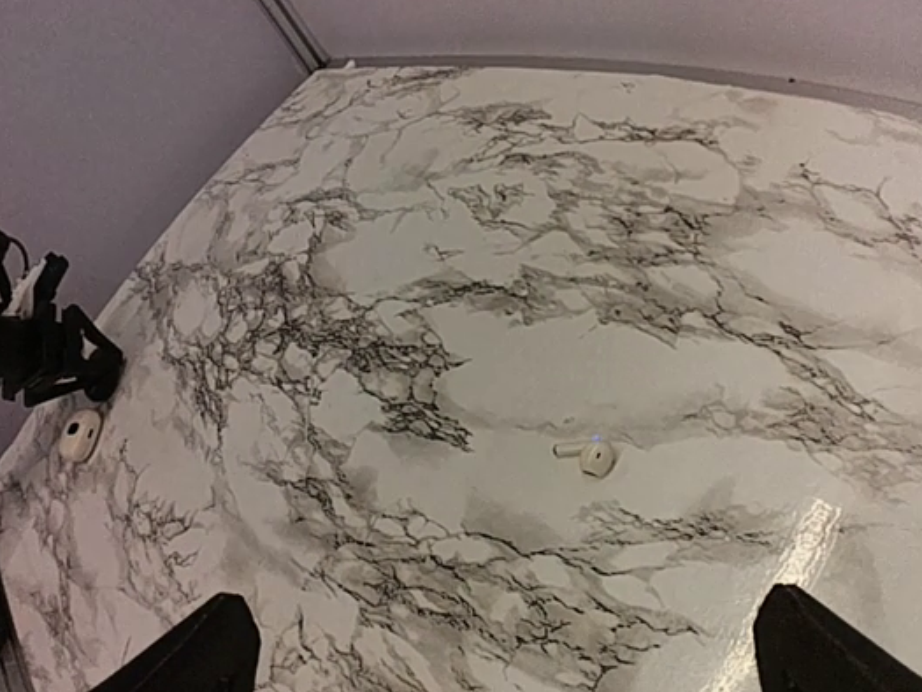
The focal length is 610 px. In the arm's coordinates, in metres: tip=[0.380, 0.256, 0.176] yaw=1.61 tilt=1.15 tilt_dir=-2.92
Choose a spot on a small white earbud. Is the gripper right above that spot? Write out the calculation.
Small white earbud: at (585, 457)
Going straight down, the gripper lands at: (653, 683)
Offset right in the image: about -0.021 m
Offset up in the image: about 0.109 m
Image right, in the arm's axes = (cos(yaw), sin(yaw)) = (cos(1.61), sin(1.61)) = (-0.039, 0.999)
Image up, in the arm's axes = (-sin(yaw), cos(yaw)) = (-0.999, -0.039)
Move = offset right * image right + offset up * image up = -0.021 * (-0.039, 0.999) + 0.109 * (-0.999, -0.039) = (-0.108, -0.025) m
New position = tip + move = (0.380, 0.256) + (-0.108, -0.025) = (0.272, 0.231) m
Length of the move = sqrt((-0.108)^2 + (-0.025)^2) = 0.111 m
Lined up (within 0.02 m)? 0.111 >= 0.02, so no
